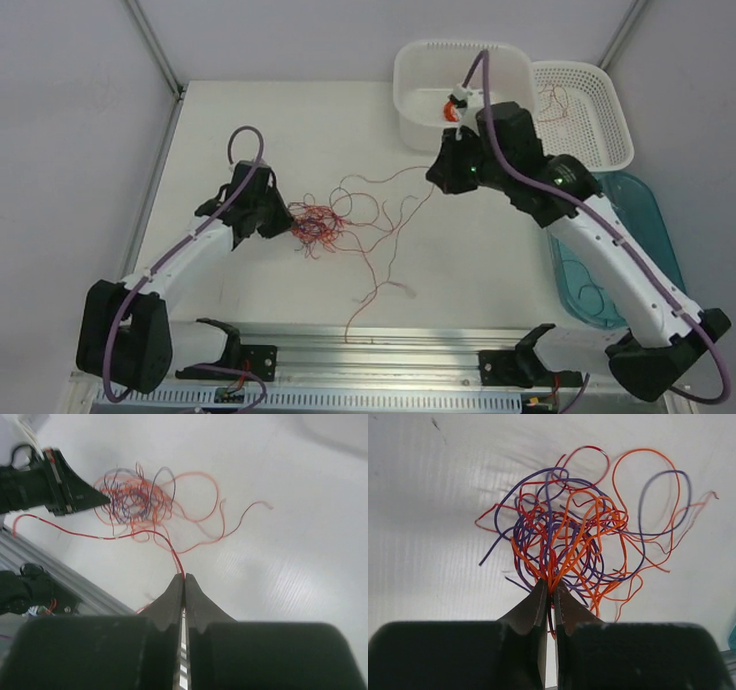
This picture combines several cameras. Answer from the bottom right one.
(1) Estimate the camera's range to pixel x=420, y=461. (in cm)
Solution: 15.4 centimeters
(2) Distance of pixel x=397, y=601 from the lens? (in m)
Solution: 0.183 meters
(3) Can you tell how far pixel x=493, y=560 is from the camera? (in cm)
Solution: 20.2 centimeters
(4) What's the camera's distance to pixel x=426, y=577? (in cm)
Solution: 18.5 centimeters
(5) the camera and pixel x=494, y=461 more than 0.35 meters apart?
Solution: no
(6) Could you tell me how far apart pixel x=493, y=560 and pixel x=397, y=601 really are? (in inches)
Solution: 3.2 inches
